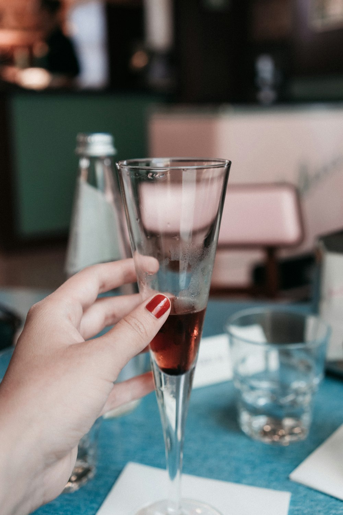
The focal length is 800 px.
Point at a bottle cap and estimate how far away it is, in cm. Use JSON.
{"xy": [95, 144], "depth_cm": 63.0}
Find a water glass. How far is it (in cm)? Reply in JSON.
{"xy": [276, 370], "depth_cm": 65.1}
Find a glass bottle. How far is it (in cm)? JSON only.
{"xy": [96, 207], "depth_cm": 63.9}
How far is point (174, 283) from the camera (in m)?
0.490
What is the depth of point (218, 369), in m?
0.675
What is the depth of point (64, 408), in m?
0.474
